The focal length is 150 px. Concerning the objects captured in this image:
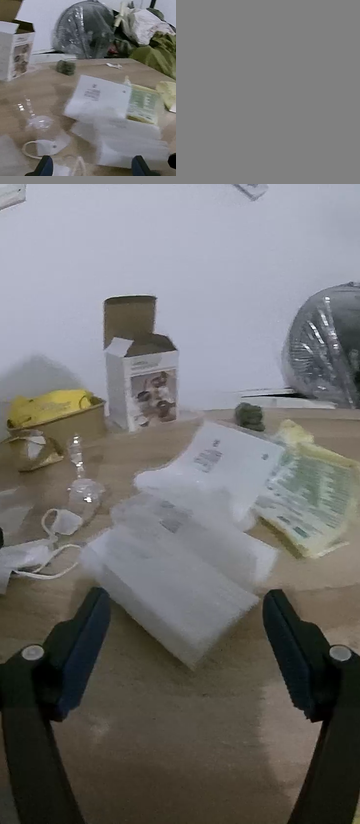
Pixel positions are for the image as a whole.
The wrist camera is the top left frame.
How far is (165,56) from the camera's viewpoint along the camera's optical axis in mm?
824

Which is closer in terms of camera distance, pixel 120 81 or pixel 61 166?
pixel 61 166

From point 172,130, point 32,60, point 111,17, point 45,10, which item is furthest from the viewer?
point 111,17

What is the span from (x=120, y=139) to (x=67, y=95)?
0.183m

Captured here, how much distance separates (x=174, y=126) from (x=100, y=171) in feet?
0.789

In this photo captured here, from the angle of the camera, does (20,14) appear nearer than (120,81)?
No

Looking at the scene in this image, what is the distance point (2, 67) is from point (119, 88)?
285 mm

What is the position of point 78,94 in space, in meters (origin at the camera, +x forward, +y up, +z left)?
(0.300, -0.013, 0.018)

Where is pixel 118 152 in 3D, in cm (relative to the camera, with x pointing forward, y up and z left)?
(17.6, -8.0, -3.9)

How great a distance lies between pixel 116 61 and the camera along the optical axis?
740mm

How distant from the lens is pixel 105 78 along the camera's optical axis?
49.7 cm

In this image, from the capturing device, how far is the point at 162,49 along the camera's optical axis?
2.914ft

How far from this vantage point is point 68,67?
1.505 feet

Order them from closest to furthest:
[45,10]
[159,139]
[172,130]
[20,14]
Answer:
[159,139], [172,130], [20,14], [45,10]

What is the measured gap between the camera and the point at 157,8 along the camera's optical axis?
1798mm

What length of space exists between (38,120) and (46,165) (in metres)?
0.123

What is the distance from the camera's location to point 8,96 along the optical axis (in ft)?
0.966

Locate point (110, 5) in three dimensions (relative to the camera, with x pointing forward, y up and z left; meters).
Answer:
(1.143, 0.709, -0.183)

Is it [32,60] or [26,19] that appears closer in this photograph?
[26,19]

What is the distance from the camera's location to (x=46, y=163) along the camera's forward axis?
3.88 inches

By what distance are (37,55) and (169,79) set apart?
2.274 feet

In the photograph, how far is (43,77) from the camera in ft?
1.347

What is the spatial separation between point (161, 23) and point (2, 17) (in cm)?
111.2
